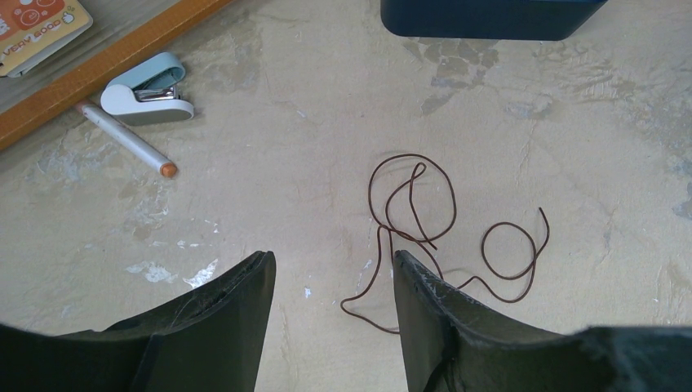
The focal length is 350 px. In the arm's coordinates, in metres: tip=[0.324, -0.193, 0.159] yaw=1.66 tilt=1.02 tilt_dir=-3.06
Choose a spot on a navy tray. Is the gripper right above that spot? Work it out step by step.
Navy tray: pixel (494, 20)
Where the gripper would land: (335, 262)
Error right in the picture ≈ 0.132 m
Error up in the picture ≈ 0.202 m
Picture right, in the arm's axes = (cos(yaw), sin(yaw)) = (cos(1.66), sin(1.66)) = (-0.089, 0.996)
Picture up, in the arm's axes = (-sin(yaw), cos(yaw)) = (-0.996, -0.089)
Move = error right × picture right + error up × picture up = 0.132 × (-0.089, 0.996) + 0.202 × (-0.996, -0.089) = (-0.213, 0.113) m
Goal = tip + move = (0.324, -0.193) + (-0.213, 0.113) = (0.111, -0.080) m
Length of the move = √((-0.213)² + 0.113²) = 0.241 m
Lined up (within 0.02 m)? 0.241 ≥ 0.02, so no
